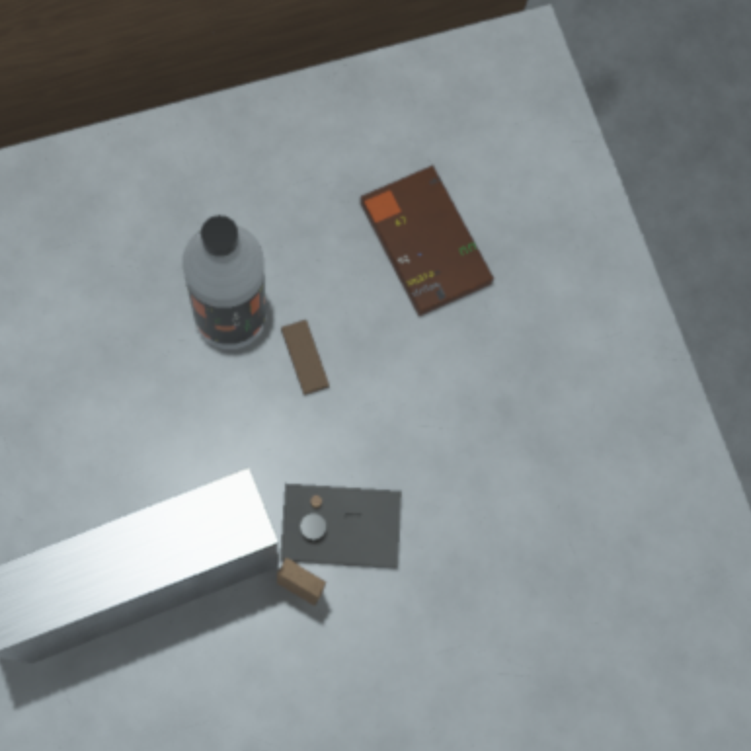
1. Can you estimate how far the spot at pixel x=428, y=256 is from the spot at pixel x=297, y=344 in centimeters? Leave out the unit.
15
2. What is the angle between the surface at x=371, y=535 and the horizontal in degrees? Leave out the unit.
0
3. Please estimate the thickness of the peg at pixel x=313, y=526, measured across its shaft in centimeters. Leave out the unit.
2
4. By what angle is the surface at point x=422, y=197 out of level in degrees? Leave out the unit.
0
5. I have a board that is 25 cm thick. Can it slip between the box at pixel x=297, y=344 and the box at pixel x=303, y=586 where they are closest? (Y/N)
N
